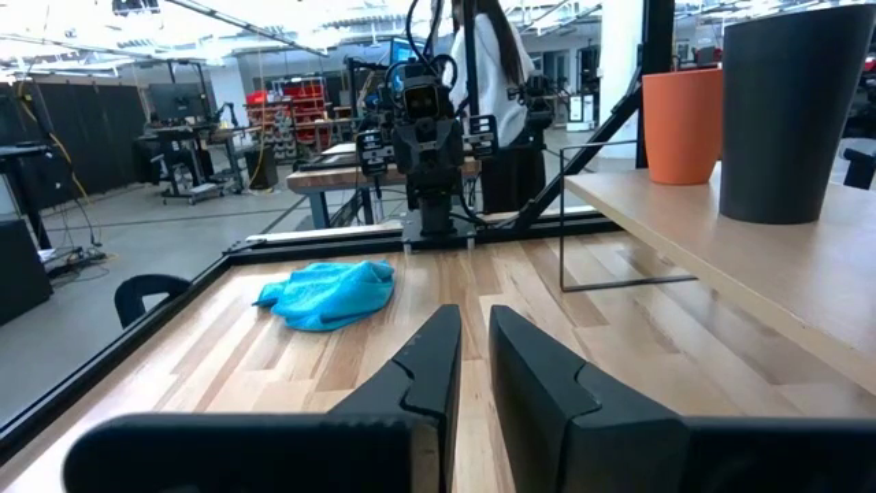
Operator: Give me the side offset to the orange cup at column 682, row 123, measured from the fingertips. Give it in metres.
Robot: Laterally, the orange cup at column 682, row 123 lies away from the gripper tips by 0.208 m right.
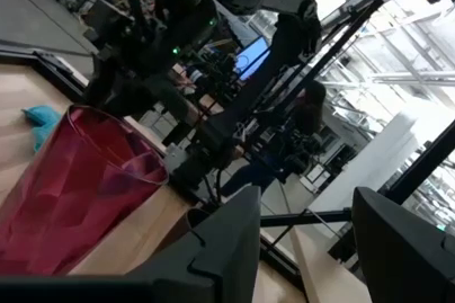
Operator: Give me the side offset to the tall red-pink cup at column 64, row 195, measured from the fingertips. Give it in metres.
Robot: Laterally, the tall red-pink cup at column 64, row 195 lies away from the gripper tips by 0.156 m left.
